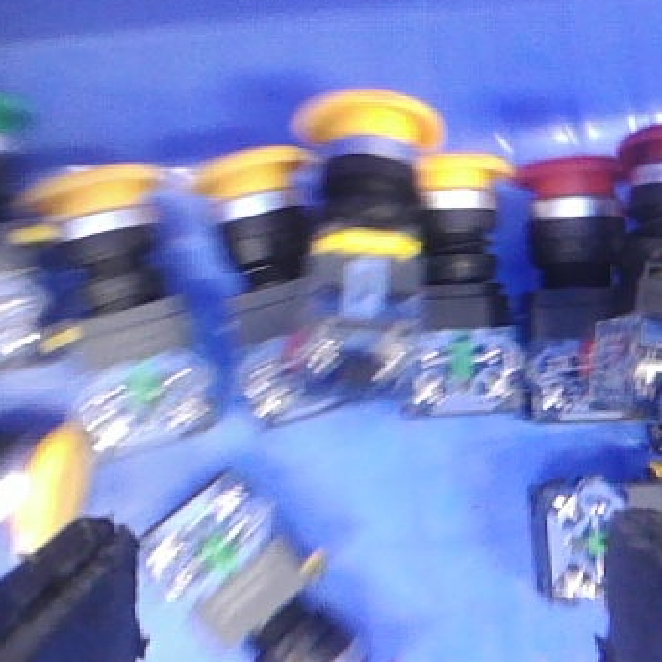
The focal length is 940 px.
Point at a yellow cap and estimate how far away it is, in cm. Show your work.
Location: (356, 112)
Edges: (368, 134), (370, 88)
Size in the image = √((370 − 368)² + (134 − 88)²) = 46 px
True size ≈ 1.2 cm
Depth = focal length × true size / size in the image = 940 × 1.2 / 46 = 24.5 cm
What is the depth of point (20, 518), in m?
0.254
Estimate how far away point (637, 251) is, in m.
0.251
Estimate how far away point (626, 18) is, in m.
0.305
